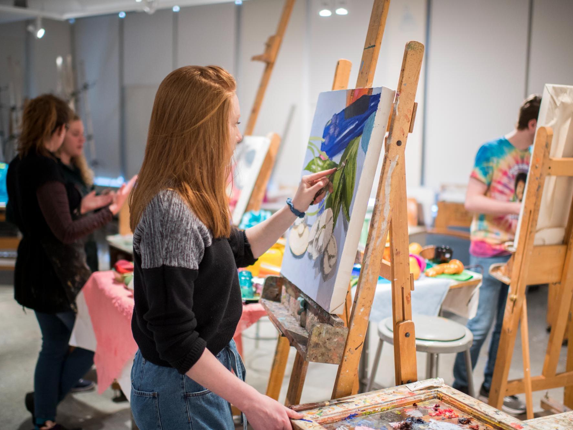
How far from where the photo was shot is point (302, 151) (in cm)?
523

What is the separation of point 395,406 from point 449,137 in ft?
12.5

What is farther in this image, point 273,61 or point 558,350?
point 273,61

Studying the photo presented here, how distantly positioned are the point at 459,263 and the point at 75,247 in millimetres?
1741

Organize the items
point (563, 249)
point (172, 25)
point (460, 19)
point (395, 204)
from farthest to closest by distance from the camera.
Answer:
point (172, 25) → point (460, 19) → point (563, 249) → point (395, 204)

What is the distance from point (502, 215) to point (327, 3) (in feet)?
9.45

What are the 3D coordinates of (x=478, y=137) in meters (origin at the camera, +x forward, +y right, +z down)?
(4.51, 1.68, -0.68)

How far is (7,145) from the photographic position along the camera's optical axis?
717cm

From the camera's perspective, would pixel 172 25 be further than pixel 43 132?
Yes

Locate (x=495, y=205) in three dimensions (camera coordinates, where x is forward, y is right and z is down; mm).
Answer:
(2439, 991, -43)

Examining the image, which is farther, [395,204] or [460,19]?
[460,19]

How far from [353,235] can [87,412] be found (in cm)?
197

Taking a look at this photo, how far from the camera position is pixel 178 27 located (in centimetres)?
629

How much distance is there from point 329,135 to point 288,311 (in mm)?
540

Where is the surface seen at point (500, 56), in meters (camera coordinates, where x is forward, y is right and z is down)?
(4.32, 1.80, -1.33)

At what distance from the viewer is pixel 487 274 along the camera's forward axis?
2475 millimetres

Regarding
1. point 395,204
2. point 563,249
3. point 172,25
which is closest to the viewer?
point 395,204

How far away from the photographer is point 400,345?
1.34 meters

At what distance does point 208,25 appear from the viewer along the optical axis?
5961 millimetres

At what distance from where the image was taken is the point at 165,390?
1.05 metres

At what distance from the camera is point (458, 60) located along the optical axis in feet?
14.8

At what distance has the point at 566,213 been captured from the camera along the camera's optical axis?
201cm

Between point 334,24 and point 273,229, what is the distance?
3973mm
